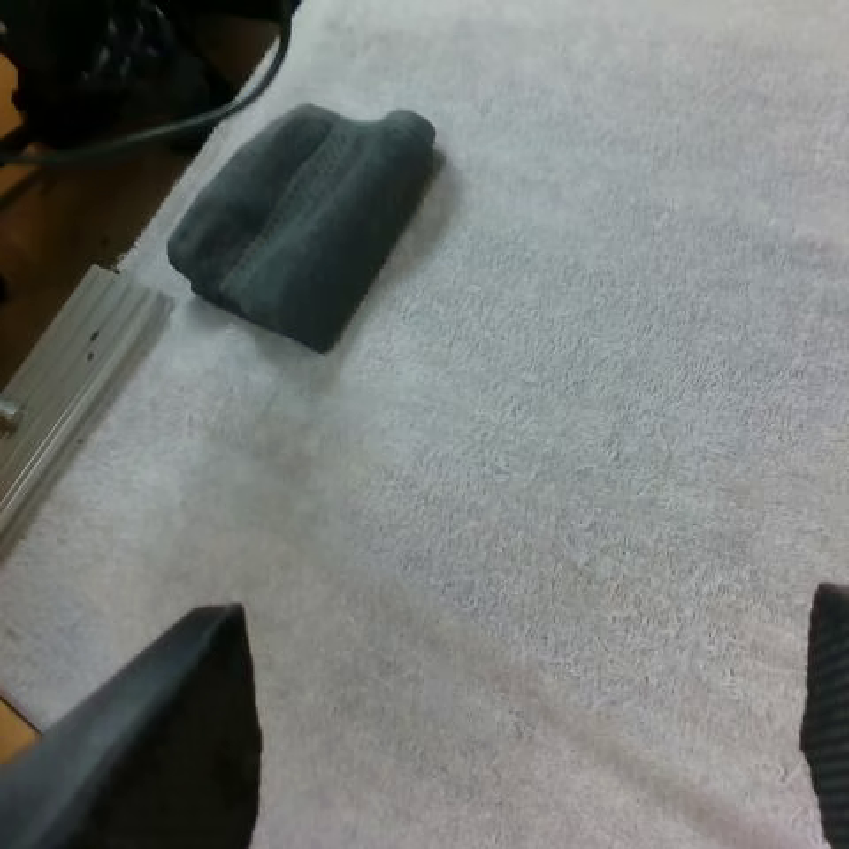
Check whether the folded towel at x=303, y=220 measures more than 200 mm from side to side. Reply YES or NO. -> NO
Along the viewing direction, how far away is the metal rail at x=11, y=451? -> 688 mm
